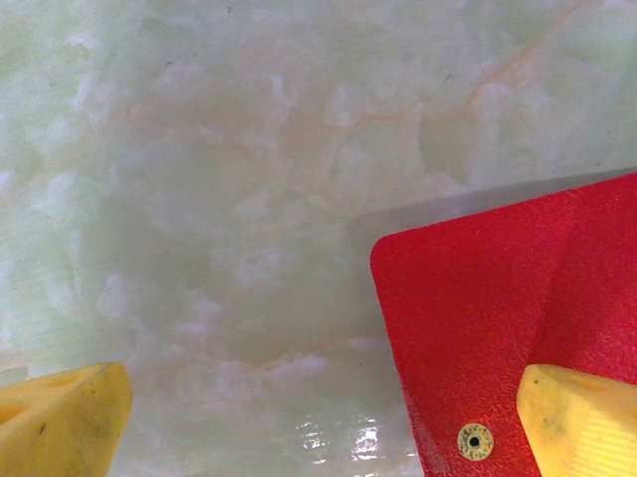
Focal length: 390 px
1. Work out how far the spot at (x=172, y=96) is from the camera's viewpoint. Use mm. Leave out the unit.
121
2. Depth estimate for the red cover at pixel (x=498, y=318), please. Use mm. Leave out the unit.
97
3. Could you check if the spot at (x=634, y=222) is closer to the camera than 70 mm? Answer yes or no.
no
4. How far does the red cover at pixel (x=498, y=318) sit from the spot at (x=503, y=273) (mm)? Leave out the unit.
11
